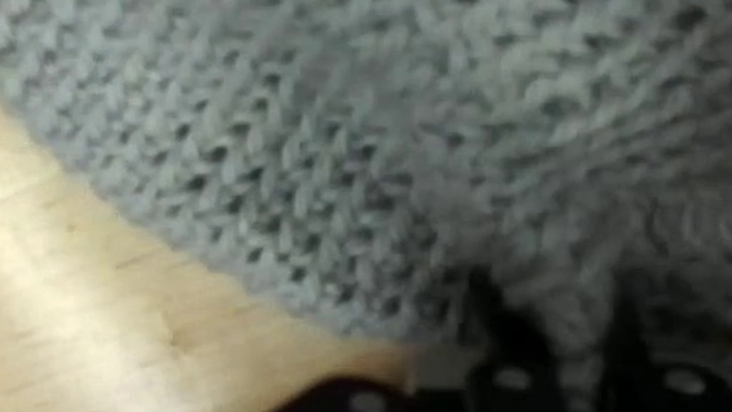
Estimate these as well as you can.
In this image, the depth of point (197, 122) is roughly 0.163 metres.
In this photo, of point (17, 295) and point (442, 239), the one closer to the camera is point (442, 239).
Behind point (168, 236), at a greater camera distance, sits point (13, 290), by 0.030 metres.
